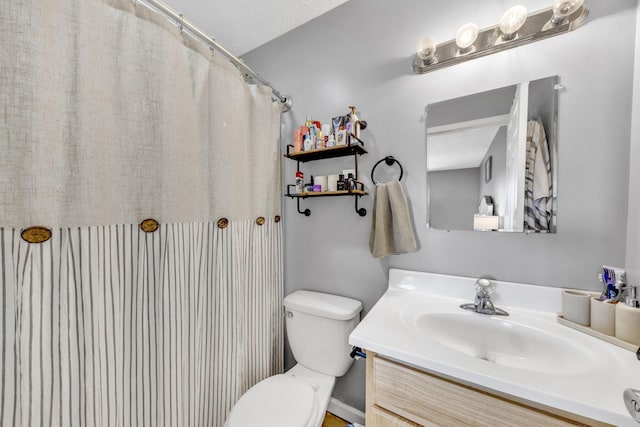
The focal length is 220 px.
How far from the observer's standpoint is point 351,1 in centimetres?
119

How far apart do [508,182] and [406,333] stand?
719mm

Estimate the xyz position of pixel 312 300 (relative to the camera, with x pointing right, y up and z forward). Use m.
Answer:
(-0.04, -0.46, 1.20)

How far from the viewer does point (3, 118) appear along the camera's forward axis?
531 mm

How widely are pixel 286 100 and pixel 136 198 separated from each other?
1018 millimetres

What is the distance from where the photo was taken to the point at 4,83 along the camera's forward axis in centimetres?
53

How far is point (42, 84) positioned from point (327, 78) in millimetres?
1126

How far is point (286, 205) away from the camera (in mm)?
1444

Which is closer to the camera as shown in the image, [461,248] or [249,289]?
[461,248]

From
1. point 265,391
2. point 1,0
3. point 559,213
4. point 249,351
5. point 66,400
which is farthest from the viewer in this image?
point 249,351

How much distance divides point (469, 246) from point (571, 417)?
22.5 inches

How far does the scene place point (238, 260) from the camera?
1105 millimetres

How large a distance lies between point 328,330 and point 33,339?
38.5 inches

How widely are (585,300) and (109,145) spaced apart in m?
1.60

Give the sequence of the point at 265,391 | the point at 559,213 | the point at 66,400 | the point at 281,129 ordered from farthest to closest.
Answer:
the point at 281,129, the point at 265,391, the point at 559,213, the point at 66,400

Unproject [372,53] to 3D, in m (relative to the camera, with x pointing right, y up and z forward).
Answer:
(0.27, 0.82, 1.15)

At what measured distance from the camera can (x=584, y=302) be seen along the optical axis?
731 millimetres

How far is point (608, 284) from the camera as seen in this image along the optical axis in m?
0.72

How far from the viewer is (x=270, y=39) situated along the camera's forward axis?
1.46 metres

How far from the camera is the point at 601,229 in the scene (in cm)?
77

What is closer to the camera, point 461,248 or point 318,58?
point 461,248

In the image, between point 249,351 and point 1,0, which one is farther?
point 249,351

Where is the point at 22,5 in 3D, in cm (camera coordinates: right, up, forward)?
(-71, 50, 54)
